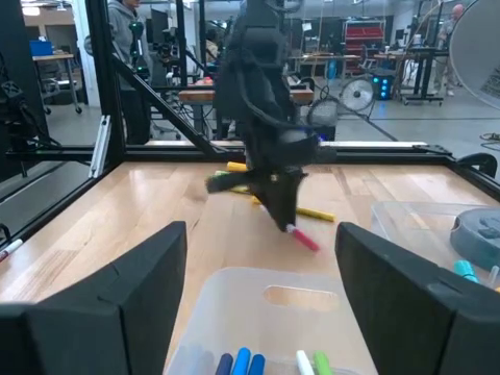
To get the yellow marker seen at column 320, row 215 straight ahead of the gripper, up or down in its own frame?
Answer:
down
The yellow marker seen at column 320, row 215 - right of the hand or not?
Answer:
Yes
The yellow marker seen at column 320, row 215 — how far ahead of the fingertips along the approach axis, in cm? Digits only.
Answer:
36.5
